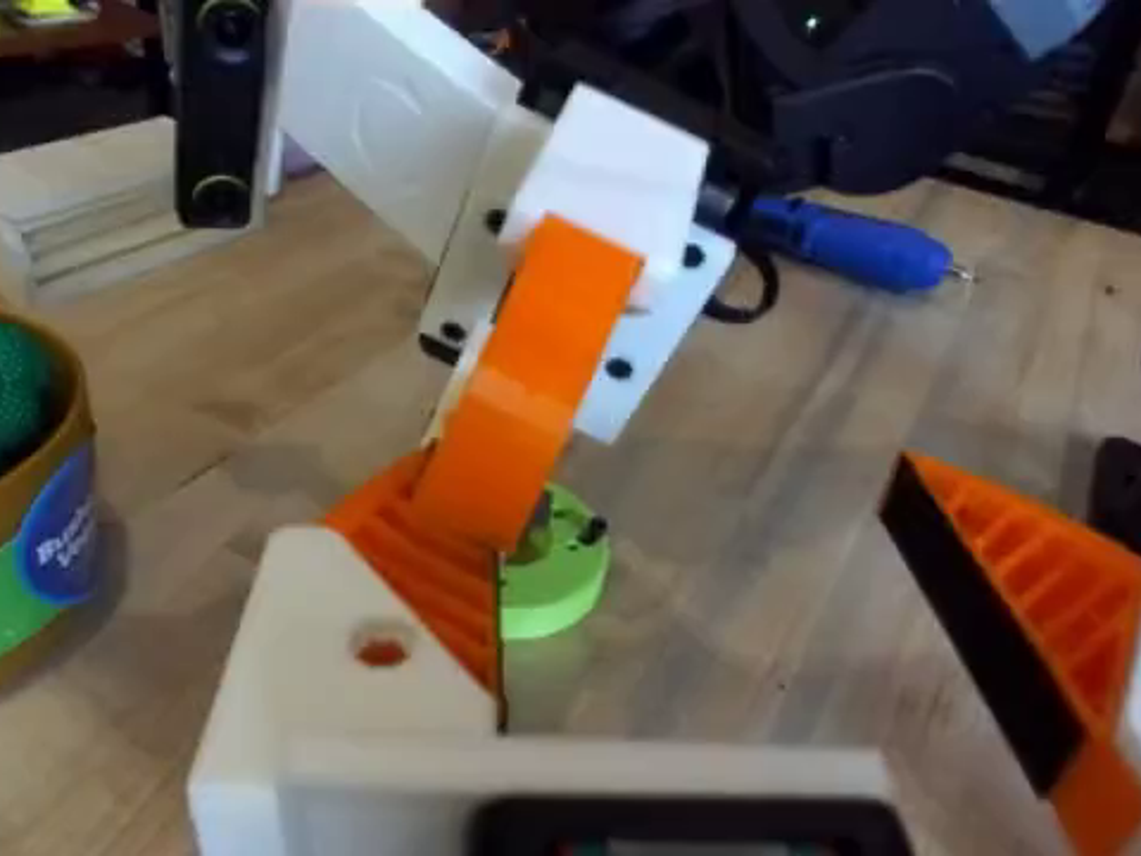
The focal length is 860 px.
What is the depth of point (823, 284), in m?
0.65
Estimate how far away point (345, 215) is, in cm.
66.8
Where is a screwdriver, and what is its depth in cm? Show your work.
Pixel: (873, 250)
Edge pixels: (853, 280), (868, 217)
Span in pixels = √((868 - 853)² + (280 - 217)²) = 65 px
Actual span ≈ 4.6 cm
Depth = focal length · actual span / span in pixels = 860 · 4.6 / 65 = 60.9 cm
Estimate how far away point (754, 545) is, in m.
0.42
